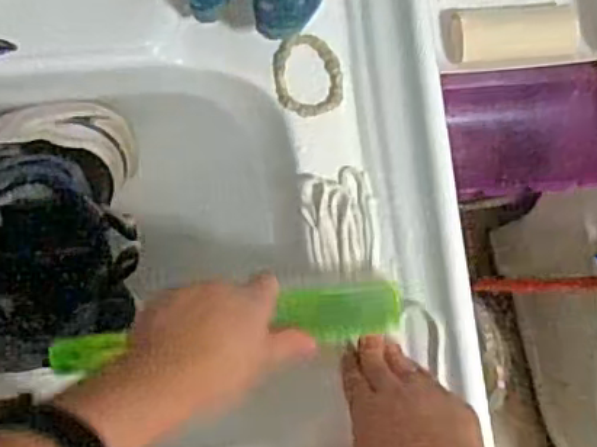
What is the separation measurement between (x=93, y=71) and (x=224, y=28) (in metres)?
0.11

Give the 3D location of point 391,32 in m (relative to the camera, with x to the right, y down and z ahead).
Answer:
(0.070, -0.143, 0.609)

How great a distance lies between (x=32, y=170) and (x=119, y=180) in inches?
3.03

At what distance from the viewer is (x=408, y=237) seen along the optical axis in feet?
1.95

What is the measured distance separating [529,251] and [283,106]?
2.163 feet

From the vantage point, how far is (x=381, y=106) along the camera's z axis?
0.61m

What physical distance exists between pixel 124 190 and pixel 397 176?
23.2cm

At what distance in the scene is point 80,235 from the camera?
60.6 cm

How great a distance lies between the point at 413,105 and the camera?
590 mm

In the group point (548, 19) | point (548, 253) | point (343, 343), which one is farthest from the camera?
point (548, 253)

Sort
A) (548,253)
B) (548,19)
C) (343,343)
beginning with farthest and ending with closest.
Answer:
(548,253), (548,19), (343,343)

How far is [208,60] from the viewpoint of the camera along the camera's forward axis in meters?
0.62

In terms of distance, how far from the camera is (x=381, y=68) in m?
0.61

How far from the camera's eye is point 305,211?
1.998 ft

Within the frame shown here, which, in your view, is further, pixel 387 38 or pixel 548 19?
pixel 548 19

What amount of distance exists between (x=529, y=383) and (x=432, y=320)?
84.8 cm

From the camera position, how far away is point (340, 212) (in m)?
0.60

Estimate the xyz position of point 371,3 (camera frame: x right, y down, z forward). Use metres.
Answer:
(0.055, -0.168, 0.619)

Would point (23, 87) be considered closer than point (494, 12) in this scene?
Yes

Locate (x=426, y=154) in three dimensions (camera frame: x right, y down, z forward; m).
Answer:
(0.092, -0.050, 0.587)

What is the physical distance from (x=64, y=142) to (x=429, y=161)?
0.28m

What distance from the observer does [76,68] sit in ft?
2.13

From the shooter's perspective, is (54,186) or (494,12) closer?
(54,186)
